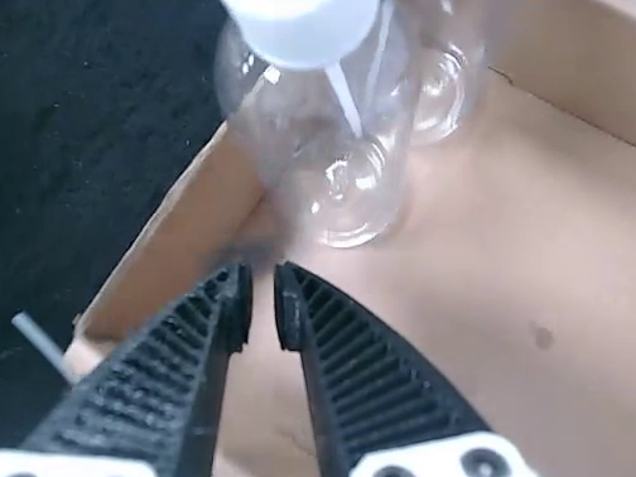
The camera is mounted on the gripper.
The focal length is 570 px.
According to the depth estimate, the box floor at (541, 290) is 177 mm from the camera.
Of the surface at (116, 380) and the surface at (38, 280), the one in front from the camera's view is the surface at (116, 380).
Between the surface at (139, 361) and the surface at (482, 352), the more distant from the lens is the surface at (482, 352).
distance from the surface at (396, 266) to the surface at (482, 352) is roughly 36 mm
